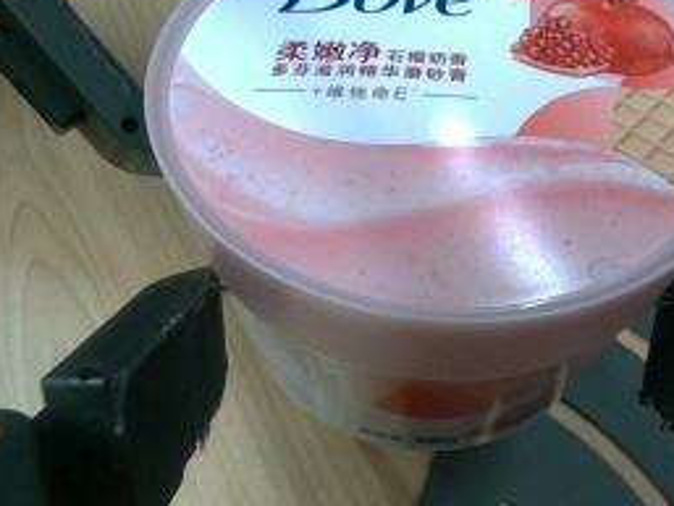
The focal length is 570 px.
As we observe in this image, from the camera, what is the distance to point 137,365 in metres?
0.064

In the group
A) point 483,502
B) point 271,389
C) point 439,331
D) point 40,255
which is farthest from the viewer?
point 40,255

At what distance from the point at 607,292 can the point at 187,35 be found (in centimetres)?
6.8

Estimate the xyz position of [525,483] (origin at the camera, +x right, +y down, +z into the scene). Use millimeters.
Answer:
(59, 72, 172)

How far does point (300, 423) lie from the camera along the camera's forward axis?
0.184 m

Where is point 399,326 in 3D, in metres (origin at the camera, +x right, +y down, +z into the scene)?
(0.007, 0.008, 0.063)

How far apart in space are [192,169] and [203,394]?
0.032m

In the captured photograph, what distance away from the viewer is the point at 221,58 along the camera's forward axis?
0.084 m

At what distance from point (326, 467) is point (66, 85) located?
0.421ft

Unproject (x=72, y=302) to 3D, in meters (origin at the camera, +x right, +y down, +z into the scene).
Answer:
(-0.092, 0.018, 0.206)

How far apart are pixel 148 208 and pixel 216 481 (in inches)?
4.28

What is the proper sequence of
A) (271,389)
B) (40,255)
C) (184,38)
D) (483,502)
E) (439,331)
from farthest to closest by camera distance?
(40,255) > (271,389) > (483,502) > (184,38) > (439,331)

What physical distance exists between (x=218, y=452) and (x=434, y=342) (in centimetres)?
13.5

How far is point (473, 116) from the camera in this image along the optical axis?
0.075 metres

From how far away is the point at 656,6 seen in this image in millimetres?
83

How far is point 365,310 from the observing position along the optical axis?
6.2cm

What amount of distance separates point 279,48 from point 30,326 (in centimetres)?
16.1

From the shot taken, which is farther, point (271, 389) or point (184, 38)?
point (271, 389)

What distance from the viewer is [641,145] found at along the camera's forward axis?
2.78 inches

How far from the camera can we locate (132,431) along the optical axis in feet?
0.207

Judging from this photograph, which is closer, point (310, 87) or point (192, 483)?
point (310, 87)

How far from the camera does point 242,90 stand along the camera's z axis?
0.081 metres

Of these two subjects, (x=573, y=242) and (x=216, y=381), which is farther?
(x=216, y=381)
